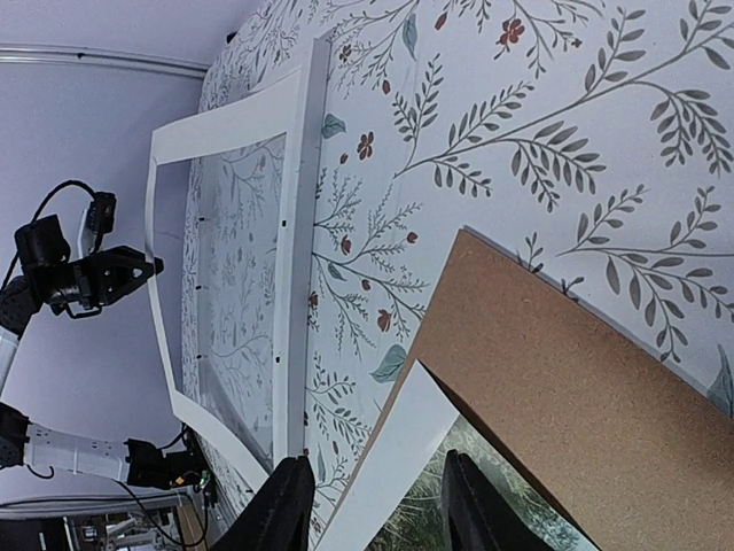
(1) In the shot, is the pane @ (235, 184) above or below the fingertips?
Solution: In the shot, the pane @ (235, 184) is above the fingertips.
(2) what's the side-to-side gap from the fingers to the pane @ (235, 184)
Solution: It's 15.3 cm to the left.
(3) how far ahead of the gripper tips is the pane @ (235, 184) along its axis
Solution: Close to 36.8 cm.
